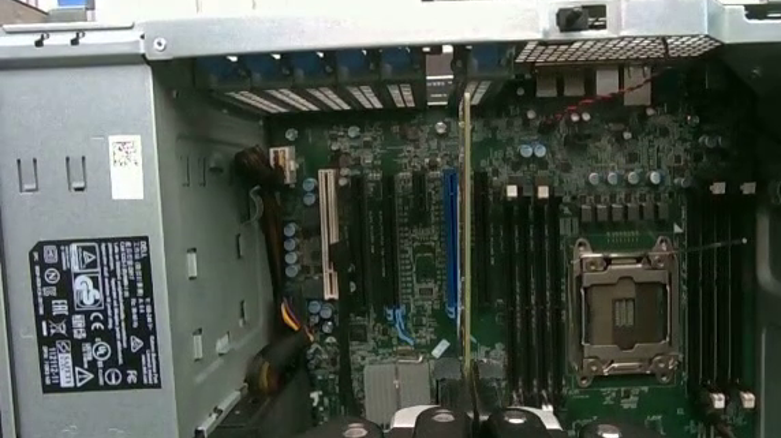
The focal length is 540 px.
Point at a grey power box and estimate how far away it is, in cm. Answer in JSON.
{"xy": [82, 120], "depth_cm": 21.7}
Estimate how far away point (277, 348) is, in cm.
30.6
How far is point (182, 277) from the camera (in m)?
0.238
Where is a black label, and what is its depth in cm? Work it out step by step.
Location: (92, 311)
Endpoints: (87, 239), (102, 391)
Size in the image = √((102 − 87)² + (391 − 239)²) = 153 px
Physical size ≈ 6.4 cm
Depth = focal length × physical size / size in the image = 540 × 6.4 / 153 = 22.6 cm
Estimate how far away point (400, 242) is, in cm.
36.8
